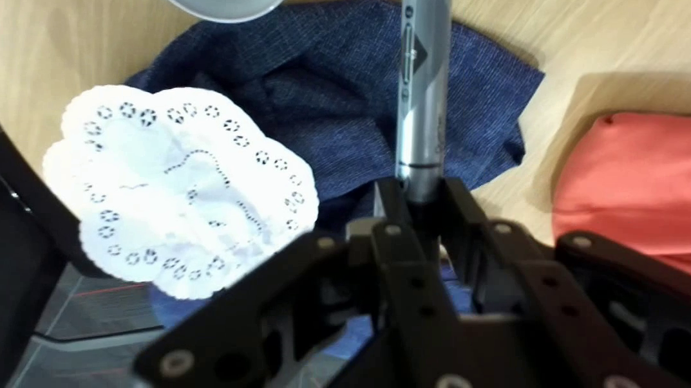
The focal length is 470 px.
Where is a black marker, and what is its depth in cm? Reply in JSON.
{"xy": [422, 73], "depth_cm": 15.2}
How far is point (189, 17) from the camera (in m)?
0.392
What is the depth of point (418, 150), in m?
0.157
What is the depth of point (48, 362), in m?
2.878
